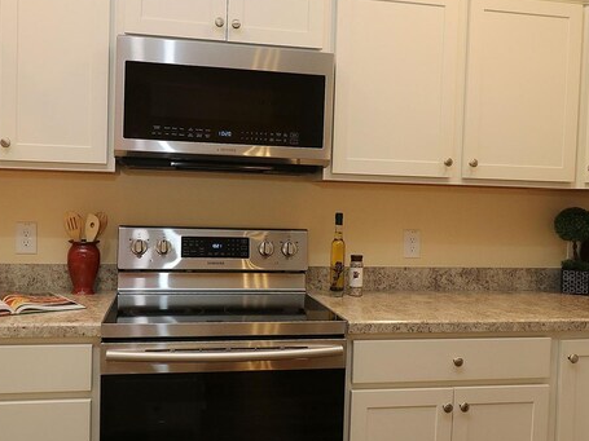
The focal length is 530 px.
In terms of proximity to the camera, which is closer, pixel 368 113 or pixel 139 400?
pixel 139 400

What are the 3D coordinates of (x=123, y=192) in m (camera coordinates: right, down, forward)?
(-0.69, -0.12, 2.11)

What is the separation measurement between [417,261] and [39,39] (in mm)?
1740

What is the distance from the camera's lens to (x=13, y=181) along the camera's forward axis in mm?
2019

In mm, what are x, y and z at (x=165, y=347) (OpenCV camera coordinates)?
(-384, 376, 1533)

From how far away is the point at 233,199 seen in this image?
2211 mm

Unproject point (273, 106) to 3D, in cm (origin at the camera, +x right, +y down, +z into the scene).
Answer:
(-8, -41, 189)

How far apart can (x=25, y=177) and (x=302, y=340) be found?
1274mm

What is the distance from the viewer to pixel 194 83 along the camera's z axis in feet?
5.96

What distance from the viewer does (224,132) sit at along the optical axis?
1.85 m

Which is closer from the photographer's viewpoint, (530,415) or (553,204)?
(530,415)

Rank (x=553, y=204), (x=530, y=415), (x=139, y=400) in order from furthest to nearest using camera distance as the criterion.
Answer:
(x=553, y=204)
(x=530, y=415)
(x=139, y=400)

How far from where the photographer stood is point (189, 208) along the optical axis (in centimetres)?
217

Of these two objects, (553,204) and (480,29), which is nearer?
(480,29)

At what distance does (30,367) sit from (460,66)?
184 cm

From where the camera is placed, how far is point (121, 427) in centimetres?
151

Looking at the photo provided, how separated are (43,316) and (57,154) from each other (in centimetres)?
56

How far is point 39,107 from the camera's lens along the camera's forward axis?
175cm

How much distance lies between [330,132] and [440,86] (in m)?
0.49

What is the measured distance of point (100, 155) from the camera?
1.80 meters

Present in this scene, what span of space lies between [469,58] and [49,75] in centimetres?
154

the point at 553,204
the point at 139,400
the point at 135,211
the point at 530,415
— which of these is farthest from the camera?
the point at 553,204

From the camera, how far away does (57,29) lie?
1.76 m
